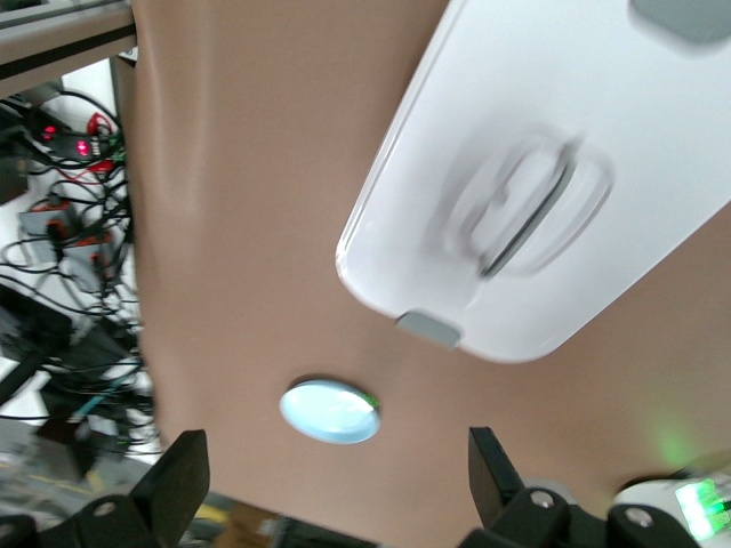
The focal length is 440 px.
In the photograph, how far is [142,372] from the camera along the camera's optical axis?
893 mm

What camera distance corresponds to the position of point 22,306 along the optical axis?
82.9 centimetres

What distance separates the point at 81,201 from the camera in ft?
2.088

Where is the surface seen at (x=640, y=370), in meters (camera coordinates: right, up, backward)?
(0.391, -0.136, -0.629)

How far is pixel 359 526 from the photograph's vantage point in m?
1.171

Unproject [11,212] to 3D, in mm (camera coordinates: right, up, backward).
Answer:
(-552, 98, -679)

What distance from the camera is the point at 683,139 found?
11.30 inches

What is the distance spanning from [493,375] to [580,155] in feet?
1.507

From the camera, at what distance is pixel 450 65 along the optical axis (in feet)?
0.942

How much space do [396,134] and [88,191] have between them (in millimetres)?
510

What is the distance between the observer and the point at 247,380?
2.751ft

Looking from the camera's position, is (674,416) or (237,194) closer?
(237,194)

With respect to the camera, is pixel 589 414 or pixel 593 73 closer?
pixel 593 73

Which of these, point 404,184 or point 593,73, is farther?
point 404,184

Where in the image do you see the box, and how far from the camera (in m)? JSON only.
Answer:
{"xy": [501, 103], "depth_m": 0.296}

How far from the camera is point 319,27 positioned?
1.408 ft

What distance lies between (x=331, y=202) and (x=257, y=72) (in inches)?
6.58

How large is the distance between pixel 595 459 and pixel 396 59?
0.748m
